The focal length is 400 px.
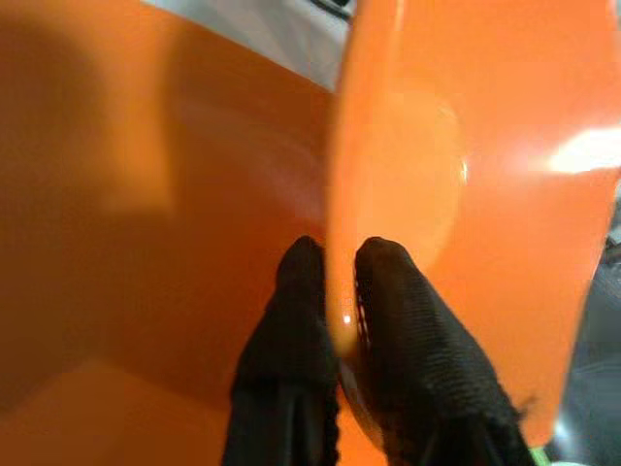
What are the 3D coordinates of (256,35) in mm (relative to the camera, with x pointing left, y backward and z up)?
(37, -249, 129)

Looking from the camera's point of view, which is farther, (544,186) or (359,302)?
(544,186)

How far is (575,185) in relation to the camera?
7.38 inches

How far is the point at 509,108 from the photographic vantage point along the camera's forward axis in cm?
16.7

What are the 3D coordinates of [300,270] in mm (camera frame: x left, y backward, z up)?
(3, -74, -6)

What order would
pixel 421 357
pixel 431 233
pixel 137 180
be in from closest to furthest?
pixel 421 357, pixel 137 180, pixel 431 233

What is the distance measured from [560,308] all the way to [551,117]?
8.8 cm

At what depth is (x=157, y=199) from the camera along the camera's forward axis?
4.92 inches

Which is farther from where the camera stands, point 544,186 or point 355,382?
point 544,186

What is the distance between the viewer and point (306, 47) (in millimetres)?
280

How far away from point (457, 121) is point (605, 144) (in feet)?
0.26

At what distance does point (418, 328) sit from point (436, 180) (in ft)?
0.38

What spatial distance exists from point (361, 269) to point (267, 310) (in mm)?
20

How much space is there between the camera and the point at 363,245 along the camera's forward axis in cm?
8.2

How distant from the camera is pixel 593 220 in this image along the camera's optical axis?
190mm

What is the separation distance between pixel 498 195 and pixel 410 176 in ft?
0.18

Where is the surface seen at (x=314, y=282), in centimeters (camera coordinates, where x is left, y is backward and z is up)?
(0.0, -7.1, -0.8)

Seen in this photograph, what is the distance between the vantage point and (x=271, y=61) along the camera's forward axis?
16.6cm

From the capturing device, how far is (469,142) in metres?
0.17

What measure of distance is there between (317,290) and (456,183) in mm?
126

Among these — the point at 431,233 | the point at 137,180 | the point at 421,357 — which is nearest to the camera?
the point at 421,357

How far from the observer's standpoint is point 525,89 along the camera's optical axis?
0.16 meters

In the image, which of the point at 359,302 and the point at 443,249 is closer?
the point at 359,302
